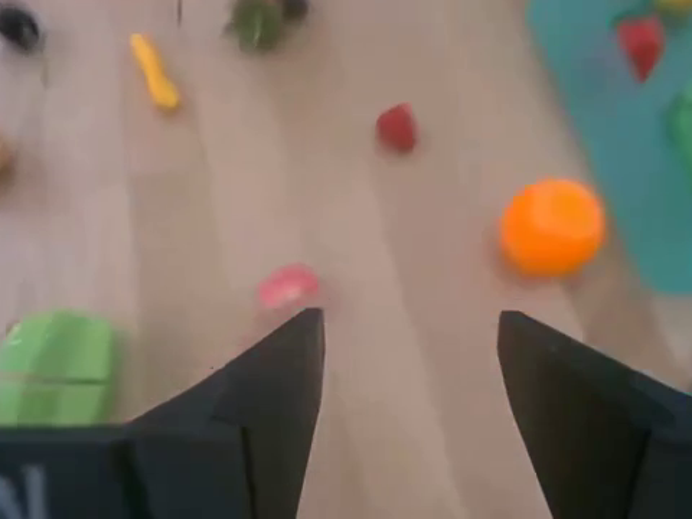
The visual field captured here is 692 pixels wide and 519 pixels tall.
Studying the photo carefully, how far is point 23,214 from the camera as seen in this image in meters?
0.275

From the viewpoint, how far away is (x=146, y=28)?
0.326 metres

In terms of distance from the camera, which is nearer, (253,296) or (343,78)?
(253,296)

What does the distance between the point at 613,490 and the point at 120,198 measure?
28.3 cm

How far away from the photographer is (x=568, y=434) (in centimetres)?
7.5

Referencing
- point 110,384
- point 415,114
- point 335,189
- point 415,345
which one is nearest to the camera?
point 110,384

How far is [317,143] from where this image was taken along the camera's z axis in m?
0.296

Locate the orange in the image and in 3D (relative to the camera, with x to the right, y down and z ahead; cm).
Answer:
(552, 225), at (10.6, -1.7, 23.3)

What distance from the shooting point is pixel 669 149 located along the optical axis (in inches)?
11.84

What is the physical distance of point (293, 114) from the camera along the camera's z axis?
0.303 m

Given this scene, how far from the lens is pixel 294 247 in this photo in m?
0.271

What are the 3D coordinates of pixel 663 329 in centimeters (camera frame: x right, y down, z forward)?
(18.5, 4.1, 25.9)

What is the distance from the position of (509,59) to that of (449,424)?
252 millimetres

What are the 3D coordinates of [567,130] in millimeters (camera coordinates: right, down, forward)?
(150, -87, 305)

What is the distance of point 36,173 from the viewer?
0.932 feet

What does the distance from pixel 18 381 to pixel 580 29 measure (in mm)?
406

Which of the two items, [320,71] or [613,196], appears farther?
[320,71]

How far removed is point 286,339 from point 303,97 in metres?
0.254
